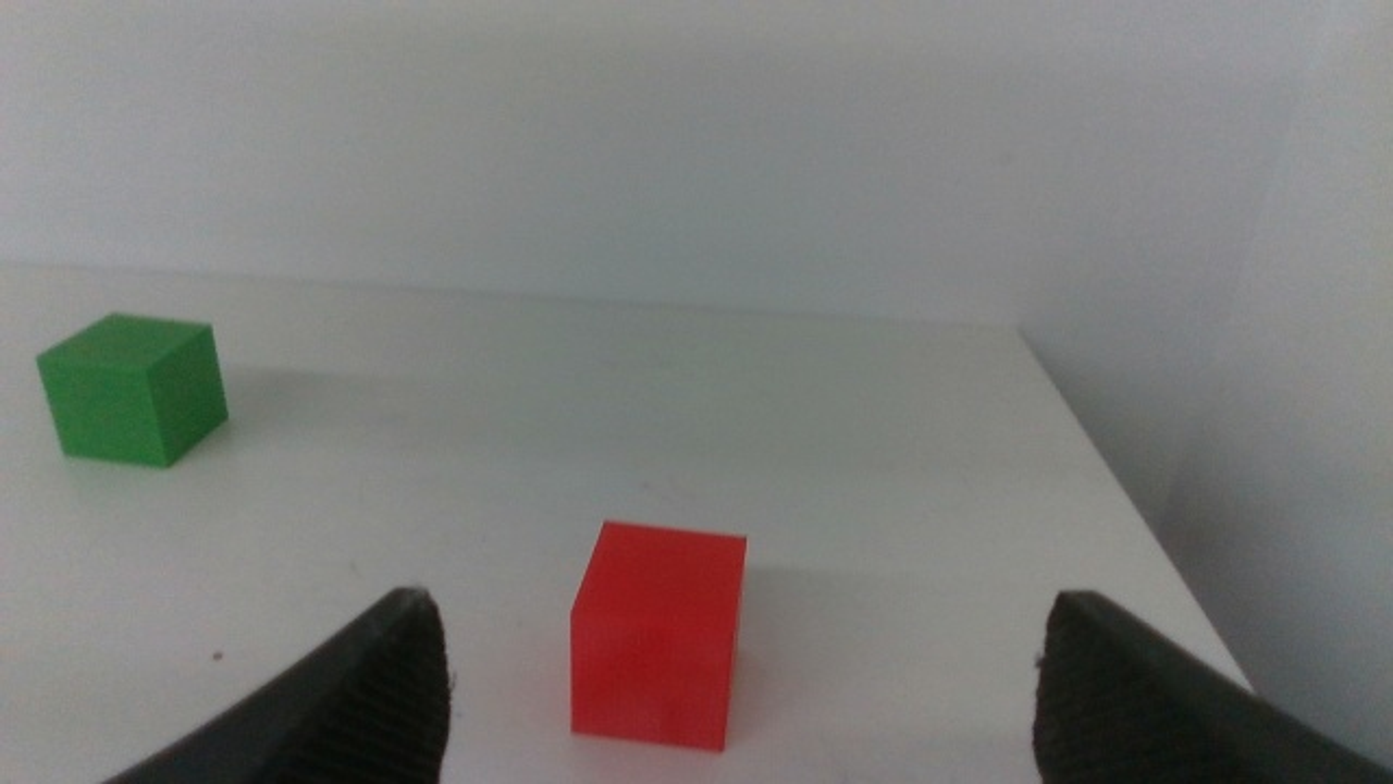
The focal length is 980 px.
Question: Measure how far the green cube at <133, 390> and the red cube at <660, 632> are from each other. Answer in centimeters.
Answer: They're about 27.7 centimeters apart.

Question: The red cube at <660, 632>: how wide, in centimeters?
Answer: The red cube at <660, 632>: about 5.0 centimeters.

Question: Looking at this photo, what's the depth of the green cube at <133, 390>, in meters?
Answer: Close to 0.429 meters.

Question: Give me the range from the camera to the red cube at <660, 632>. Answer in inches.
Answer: Looks like 11.8 inches.

